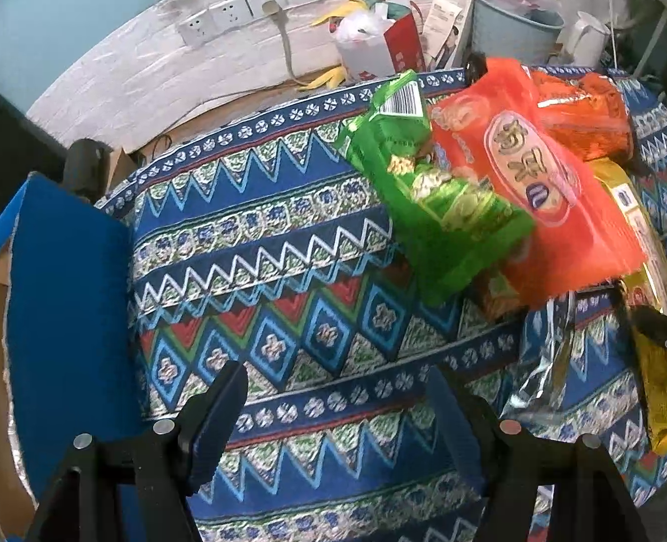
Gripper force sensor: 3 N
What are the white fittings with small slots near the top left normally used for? Plugging in electrical devices
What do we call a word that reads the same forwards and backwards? It is called a palindrome.
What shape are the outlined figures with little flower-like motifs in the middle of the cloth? They are diamond-shaped.
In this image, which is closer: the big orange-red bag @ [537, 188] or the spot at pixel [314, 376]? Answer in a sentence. Pretty sure it's the big orange-red bag @ [537, 188].
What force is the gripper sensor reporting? 3 N
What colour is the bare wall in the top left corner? The wall is light blue.
